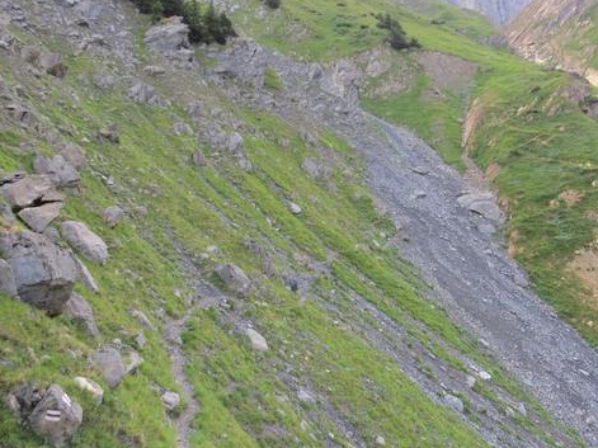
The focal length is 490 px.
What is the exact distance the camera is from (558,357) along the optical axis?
122 ft

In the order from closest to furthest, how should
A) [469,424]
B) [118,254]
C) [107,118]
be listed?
[118,254] < [469,424] < [107,118]

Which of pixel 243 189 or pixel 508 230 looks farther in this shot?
pixel 508 230

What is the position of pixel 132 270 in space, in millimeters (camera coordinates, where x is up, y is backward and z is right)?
(-2008, -22196, -7170)

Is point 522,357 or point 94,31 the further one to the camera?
point 94,31

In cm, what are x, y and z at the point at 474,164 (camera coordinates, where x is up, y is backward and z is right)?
(843, -6768, 2480)

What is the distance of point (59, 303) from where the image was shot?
617 inches

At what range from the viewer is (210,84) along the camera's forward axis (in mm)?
50342

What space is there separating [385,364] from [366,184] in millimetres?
28451

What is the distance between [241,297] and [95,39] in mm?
29879

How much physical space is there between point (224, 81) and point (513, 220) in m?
35.4

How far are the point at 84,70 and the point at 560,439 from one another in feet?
138

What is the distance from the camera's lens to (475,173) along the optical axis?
214 feet

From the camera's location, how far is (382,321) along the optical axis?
32712 mm

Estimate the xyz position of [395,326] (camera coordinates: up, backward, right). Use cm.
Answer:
(-685, -3295, 649)

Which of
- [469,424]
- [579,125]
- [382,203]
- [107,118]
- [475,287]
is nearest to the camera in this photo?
[469,424]

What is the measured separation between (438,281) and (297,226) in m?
13.5

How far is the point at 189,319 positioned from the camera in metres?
21.8

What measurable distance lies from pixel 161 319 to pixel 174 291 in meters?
2.26

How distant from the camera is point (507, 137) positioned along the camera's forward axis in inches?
2671

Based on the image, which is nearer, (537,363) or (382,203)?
(537,363)

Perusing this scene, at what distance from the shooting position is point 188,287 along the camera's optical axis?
2418cm

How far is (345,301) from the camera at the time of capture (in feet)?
107
